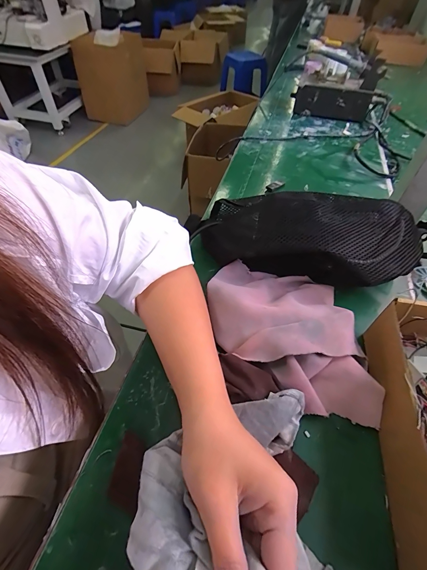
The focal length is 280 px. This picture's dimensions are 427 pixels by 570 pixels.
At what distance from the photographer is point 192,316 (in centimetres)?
26.0

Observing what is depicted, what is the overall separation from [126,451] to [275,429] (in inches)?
5.07

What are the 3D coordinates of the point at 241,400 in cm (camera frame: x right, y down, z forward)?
(2.5, 10.1, 24.7)

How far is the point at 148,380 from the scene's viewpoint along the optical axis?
0.28 metres

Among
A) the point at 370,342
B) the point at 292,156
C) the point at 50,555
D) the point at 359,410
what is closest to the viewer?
the point at 50,555

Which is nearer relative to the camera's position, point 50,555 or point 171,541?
point 171,541

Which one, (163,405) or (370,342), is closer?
(163,405)

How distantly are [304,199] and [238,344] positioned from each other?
19.3 cm

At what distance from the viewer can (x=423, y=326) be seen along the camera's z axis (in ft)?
0.91

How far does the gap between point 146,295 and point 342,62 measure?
0.85 meters

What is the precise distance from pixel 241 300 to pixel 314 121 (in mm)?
645

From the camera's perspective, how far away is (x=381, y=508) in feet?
0.74

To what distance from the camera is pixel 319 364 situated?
0.837 ft

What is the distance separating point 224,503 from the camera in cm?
16.1

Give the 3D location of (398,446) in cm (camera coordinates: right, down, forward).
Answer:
(14.6, 12.7, 22.1)

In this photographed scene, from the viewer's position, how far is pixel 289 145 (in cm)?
63.2

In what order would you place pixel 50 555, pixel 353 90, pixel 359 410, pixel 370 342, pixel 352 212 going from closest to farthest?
pixel 50 555 → pixel 359 410 → pixel 370 342 → pixel 352 212 → pixel 353 90

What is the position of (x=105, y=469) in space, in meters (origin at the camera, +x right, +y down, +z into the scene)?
(-0.090, 0.154, 0.234)

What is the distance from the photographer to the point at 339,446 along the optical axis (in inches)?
9.88

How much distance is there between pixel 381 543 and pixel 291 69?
4.328ft

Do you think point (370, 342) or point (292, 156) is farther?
point (292, 156)

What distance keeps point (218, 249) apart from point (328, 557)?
0.31m

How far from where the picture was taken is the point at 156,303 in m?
0.27
